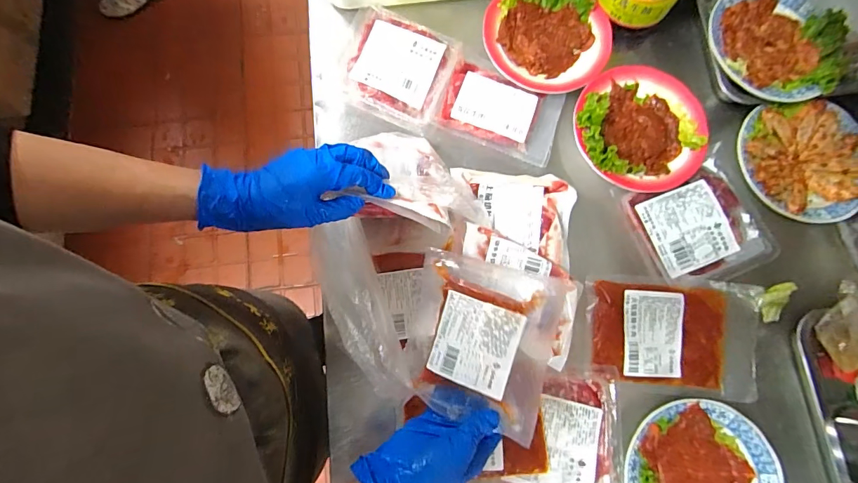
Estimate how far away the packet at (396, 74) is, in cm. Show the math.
Edge pixels: (348, 49), (444, 93)
Physical size ≈ 13.8 cm
Size in pixels = √((444 - 348)² + (93 - 49)²) = 106 px
Focal length ≈ 410 px
Distance = focal length · physical size / size in pixels = 410 · 13.8 / 106 = 53.4 cm
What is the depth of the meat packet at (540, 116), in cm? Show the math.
Edge pixels: (444, 90), (555, 133)
Physical size ≈ 15.6 cm
Size in pixels = √((555 - 444)² + (133 - 90)²) = 119 px
Distance = focal length · physical size / size in pixels = 410 · 15.6 / 119 = 53.7 cm
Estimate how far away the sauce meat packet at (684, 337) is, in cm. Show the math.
Edge pixels: (590, 337), (758, 336)
Physical size ≈ 19.7 cm
Size in pixels = √((758 - 590)² + (337 - 336)²) = 168 px
Distance = focal length · physical size / size in pixels = 410 · 19.7 / 168 = 48.1 cm
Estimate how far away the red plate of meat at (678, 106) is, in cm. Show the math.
Edge pixels: (573, 129), (708, 129)
Physical size ≈ 17.0 cm
Size in pixels = 708 - 573 = 135 px
Distance = focal length · physical size / size in pixels = 410 · 17.0 / 135 = 51.6 cm
